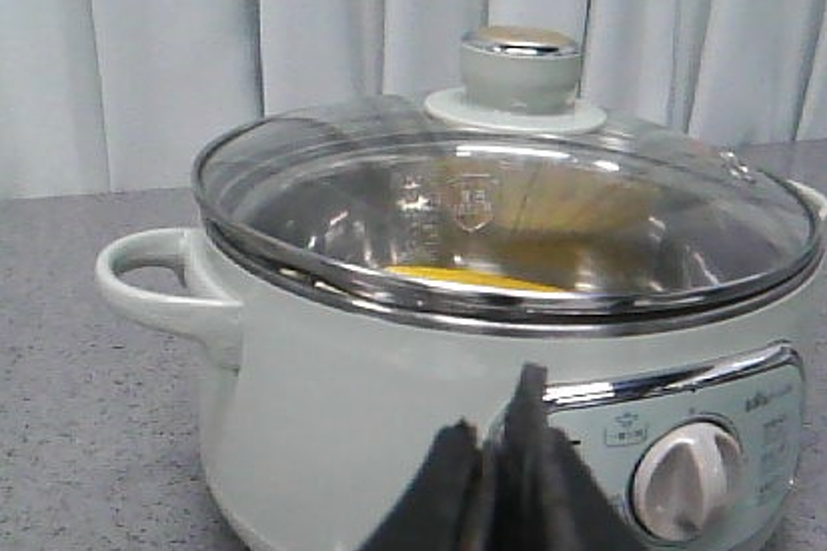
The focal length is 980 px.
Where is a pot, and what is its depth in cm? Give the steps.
Position in the image: (673, 337)
Edge pixels: (110, 305), (811, 312)
Apparent span = √((811 − 110)² + (312 − 305)²) = 701 px
Actual span ≈ 23.3 cm
Depth = focal length × actual span / apparent span = 980 × 23.3 / 701 = 32.6 cm
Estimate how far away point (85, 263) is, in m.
0.637
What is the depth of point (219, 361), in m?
0.328
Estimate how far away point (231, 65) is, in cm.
76.0
